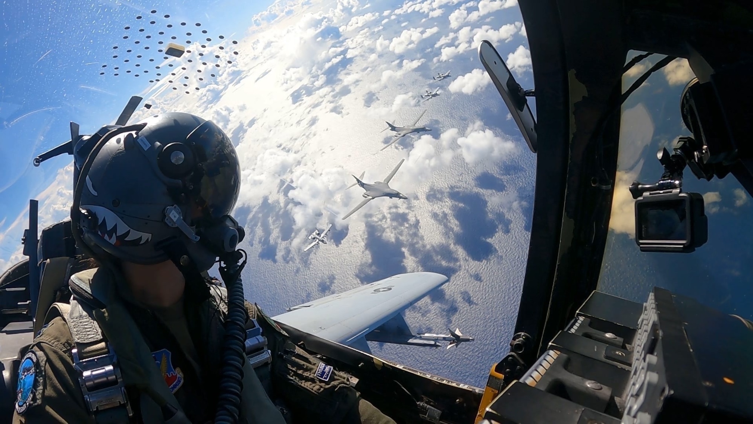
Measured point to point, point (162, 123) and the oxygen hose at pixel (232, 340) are 42 centimeters apart.
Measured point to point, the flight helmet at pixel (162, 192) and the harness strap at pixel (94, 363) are 29 centimeters apart.
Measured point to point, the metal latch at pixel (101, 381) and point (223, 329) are 26 centimeters apart.
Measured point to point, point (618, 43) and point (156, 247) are 82 centimeters apart.
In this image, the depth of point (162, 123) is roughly 92 centimeters.
